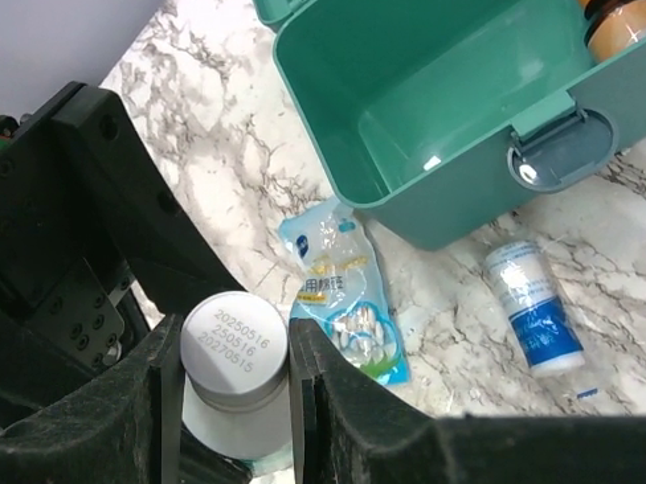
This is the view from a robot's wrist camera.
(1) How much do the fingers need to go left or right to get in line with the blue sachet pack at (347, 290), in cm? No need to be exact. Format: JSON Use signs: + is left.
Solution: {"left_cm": -7}
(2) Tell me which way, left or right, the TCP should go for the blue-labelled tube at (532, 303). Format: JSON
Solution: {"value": "right"}
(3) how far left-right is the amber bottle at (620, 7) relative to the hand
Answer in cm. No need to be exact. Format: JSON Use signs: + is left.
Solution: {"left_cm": -22}
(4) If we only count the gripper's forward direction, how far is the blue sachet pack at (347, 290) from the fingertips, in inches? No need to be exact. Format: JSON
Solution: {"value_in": 6}
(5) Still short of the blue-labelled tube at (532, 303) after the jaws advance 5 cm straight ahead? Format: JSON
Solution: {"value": true}
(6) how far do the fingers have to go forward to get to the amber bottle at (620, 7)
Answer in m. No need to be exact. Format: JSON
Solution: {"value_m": 0.23}
